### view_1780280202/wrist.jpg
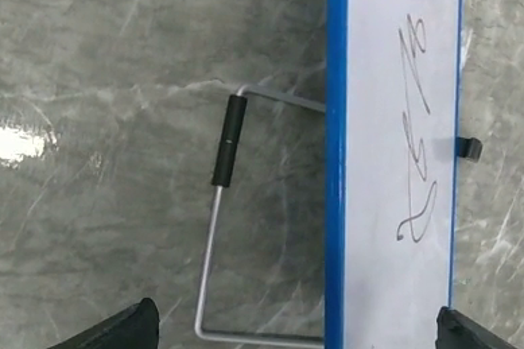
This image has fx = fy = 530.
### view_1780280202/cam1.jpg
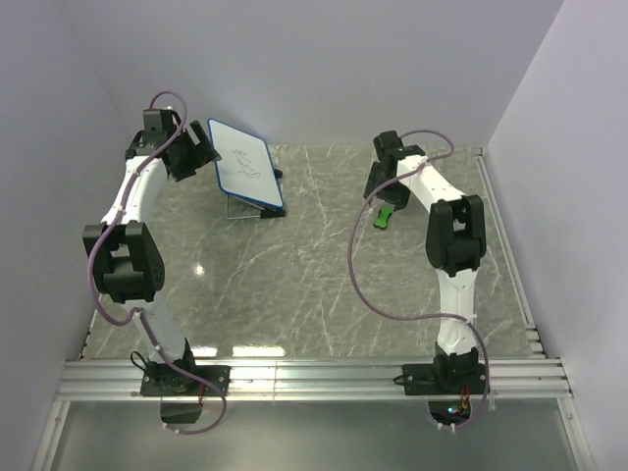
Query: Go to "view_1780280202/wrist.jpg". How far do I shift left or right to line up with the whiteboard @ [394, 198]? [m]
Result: 0.037 m right.
